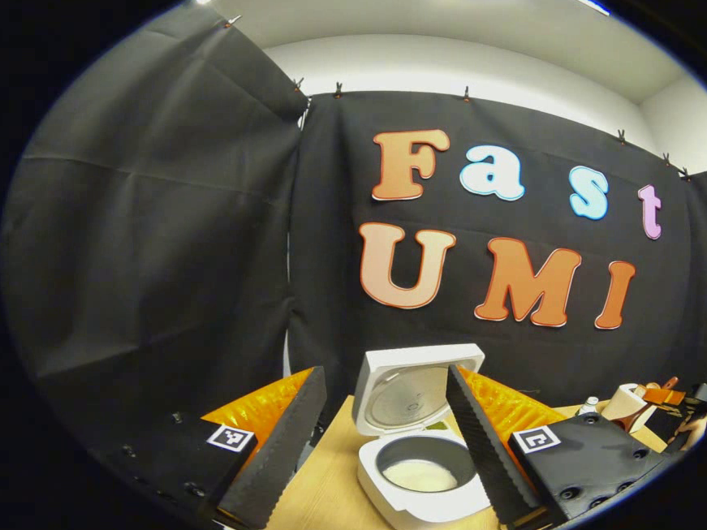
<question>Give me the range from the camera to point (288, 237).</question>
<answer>About 101.9 cm.</answer>
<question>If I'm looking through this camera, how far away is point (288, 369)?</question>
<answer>About 103.0 cm.</answer>
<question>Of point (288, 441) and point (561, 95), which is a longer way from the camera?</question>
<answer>Point (561, 95).</answer>
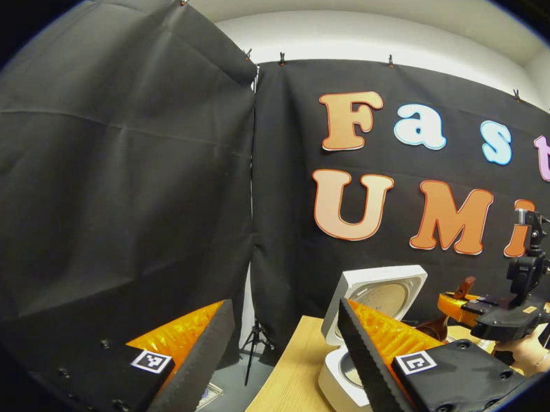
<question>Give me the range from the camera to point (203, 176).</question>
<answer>About 73.1 cm.</answer>
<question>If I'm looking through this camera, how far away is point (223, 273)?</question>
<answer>About 86.4 cm.</answer>
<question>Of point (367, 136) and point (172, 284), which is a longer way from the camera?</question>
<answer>Point (367, 136).</answer>
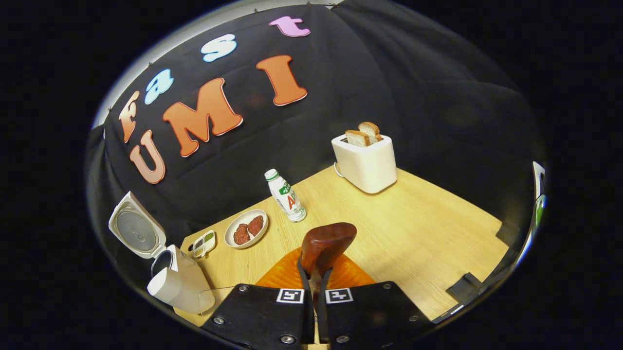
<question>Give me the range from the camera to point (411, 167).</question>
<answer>About 85.3 cm.</answer>
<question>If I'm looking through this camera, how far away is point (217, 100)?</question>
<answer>About 51.7 cm.</answer>
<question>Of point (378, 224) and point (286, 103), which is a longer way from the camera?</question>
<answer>Point (286, 103).</answer>
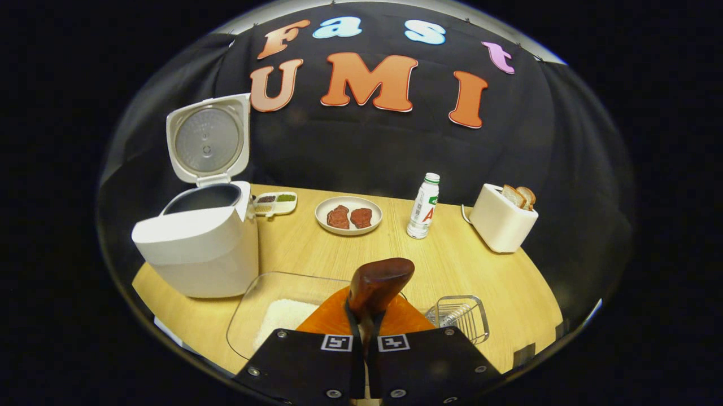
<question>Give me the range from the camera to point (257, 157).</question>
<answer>About 81.2 cm.</answer>
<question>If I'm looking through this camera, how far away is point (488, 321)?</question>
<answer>About 21.2 cm.</answer>
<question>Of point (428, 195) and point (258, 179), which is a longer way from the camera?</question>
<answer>Point (258, 179).</answer>
